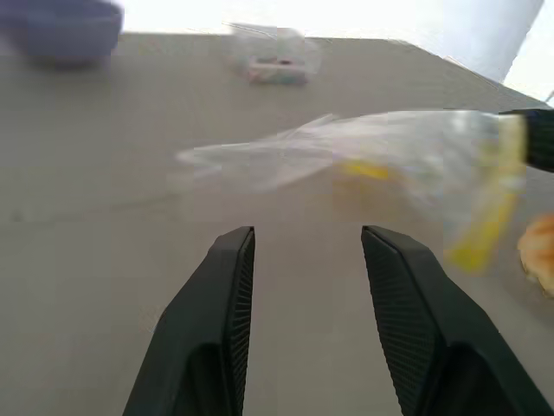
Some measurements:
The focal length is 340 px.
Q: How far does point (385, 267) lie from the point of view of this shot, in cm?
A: 8.2 centimetres.
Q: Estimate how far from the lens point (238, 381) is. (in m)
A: 0.066 metres.
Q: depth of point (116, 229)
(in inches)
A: 8.1 inches.
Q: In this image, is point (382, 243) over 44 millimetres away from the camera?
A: Yes.
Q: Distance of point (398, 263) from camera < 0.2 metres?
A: Yes.
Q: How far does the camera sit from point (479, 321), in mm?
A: 61 millimetres.
